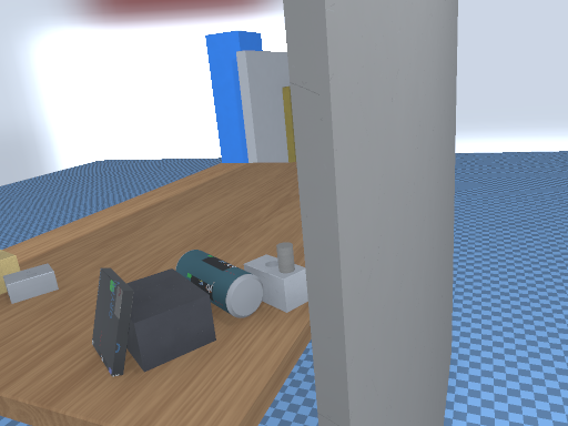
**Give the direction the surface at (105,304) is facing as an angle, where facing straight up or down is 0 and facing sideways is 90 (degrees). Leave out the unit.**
72

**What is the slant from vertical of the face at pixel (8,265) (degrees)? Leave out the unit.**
1

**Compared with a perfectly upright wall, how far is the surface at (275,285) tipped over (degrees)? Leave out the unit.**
0

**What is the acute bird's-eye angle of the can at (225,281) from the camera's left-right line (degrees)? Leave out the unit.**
50

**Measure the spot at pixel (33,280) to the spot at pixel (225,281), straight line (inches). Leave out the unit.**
12.2

